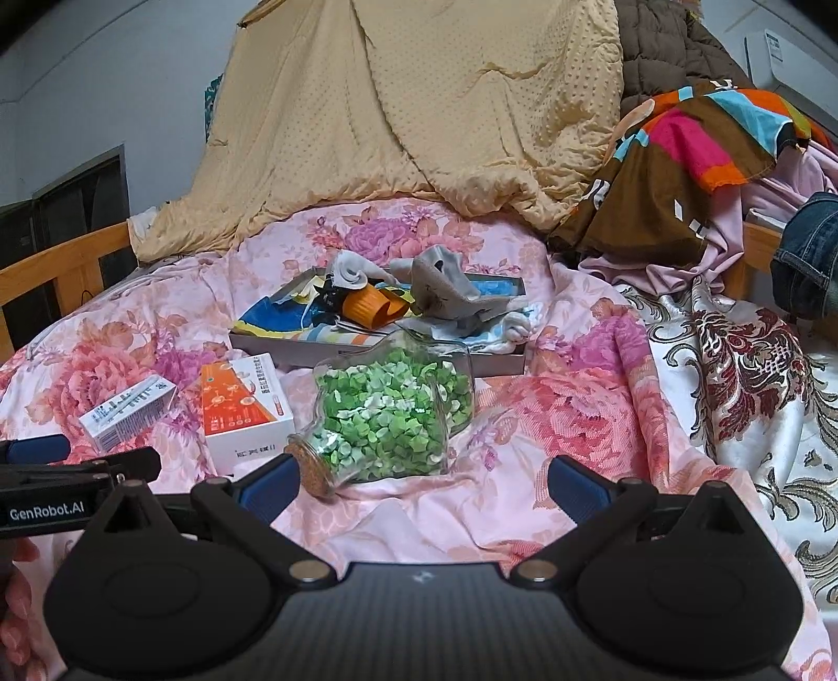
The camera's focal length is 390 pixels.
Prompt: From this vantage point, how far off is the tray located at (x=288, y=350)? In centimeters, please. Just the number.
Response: 41.2

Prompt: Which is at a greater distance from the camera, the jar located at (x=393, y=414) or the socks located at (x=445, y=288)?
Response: socks

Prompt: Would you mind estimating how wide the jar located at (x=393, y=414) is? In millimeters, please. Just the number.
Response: 139

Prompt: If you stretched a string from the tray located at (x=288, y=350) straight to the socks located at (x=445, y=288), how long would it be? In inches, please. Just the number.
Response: 7.4

